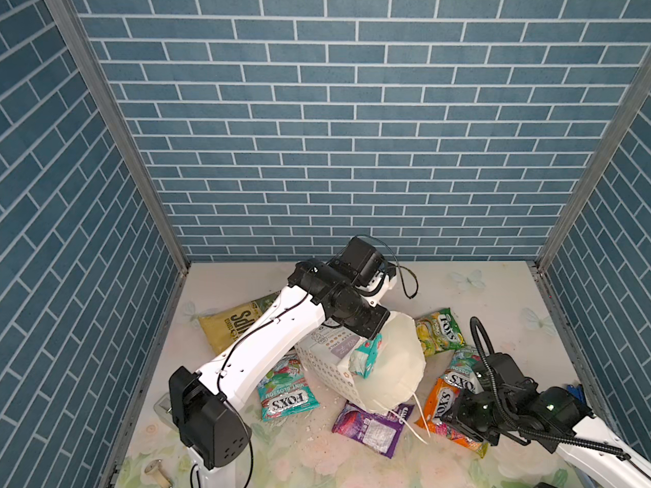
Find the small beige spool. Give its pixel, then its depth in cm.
(155, 468), 81.2 cm
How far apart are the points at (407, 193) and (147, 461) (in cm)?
92.7
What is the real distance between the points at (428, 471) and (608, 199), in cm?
81.9
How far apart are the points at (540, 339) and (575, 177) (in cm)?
45.7
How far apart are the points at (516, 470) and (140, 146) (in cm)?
119.2
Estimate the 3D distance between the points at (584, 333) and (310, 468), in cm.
83.5
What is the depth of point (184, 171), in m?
1.020
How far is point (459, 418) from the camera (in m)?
0.675
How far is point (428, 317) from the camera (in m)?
1.051
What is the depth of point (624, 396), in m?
0.913
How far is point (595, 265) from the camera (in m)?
1.017
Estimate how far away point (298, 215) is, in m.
1.131
